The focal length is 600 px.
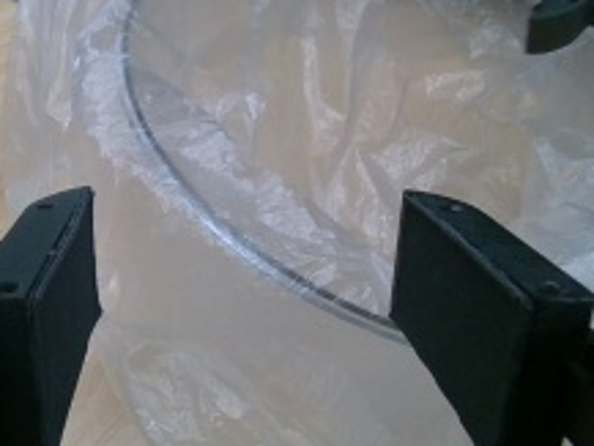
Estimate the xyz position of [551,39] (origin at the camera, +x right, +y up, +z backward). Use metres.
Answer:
(0.072, 0.053, -0.182)

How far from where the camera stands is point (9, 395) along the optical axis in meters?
0.068

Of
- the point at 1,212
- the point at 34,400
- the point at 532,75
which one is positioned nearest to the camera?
the point at 34,400

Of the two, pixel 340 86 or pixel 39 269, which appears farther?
pixel 340 86

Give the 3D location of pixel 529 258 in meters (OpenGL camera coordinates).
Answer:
(0.029, -0.004, -0.083)

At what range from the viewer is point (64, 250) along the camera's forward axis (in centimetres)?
7.9

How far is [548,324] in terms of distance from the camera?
2.90 inches

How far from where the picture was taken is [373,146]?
248 mm

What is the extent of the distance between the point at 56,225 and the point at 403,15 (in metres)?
0.183

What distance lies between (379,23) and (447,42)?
0.090 feet

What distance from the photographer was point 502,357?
3.05 inches

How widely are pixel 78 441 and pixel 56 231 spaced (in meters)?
0.178

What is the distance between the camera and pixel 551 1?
0.176 meters

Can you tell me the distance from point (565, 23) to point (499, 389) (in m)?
0.133

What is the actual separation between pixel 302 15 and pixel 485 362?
6.56 inches

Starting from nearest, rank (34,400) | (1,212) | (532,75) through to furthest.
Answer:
1. (34,400)
2. (532,75)
3. (1,212)

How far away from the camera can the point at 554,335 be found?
0.074 m

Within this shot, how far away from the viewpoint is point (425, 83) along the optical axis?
24.1 cm

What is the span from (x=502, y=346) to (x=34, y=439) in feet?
0.191

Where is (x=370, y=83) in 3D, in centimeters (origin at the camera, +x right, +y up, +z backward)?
(2.8, 5.5, -24.0)

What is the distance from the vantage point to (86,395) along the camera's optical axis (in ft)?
0.790

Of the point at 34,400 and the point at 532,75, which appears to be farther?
the point at 532,75

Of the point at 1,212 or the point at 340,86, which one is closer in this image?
the point at 340,86
